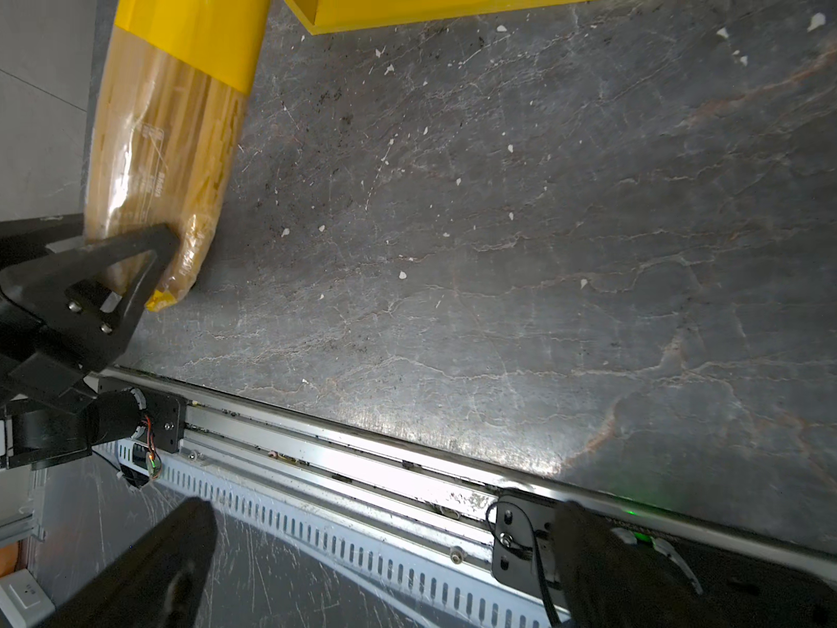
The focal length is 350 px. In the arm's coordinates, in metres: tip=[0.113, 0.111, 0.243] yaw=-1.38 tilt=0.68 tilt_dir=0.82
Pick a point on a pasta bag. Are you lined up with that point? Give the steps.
Pasta bag: pixel (183, 46)
Spot straight below the gripper: (496, 393)
Offset right in the image: about -0.127 m
Offset up in the image: about 0.187 m
Image right, in the arm's axes = (cos(yaw), sin(yaw)) = (cos(-1.38), sin(-1.38)) = (0.190, -0.982)
Image up, in the arm's axes = (-sin(yaw), cos(yaw)) = (0.982, 0.190)
Move = offset right * image right + offset up * image up = -0.127 * (0.190, -0.982) + 0.187 * (0.982, 0.190) = (0.160, 0.160) m
Target = tip + move = (0.113, 0.111) + (0.160, 0.160) = (0.273, 0.271) m
Distance to move = sqrt(0.160^2 + 0.160^2) = 0.226 m
Lined up (within 0.02 m)? 0.226 >= 0.02, so no
